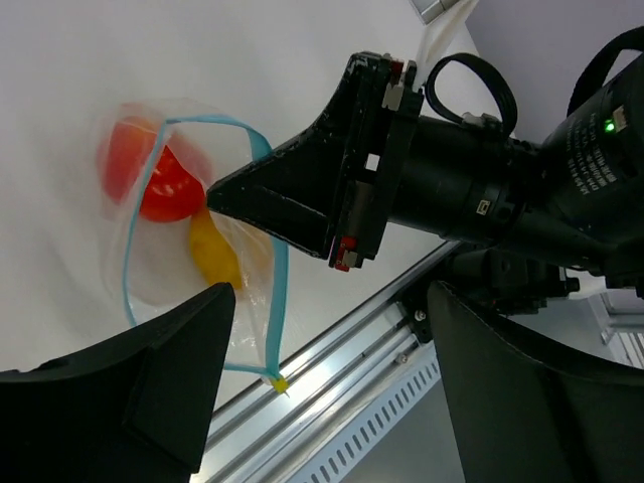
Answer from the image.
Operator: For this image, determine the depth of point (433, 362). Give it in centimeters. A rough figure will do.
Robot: 47 cm
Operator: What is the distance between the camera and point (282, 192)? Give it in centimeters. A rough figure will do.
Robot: 21 cm
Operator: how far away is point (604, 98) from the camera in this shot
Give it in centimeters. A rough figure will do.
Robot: 13 cm
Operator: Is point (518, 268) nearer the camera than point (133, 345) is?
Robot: No
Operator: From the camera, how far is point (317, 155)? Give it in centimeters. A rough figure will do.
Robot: 19 cm
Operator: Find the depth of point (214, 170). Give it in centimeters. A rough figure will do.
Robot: 37 cm
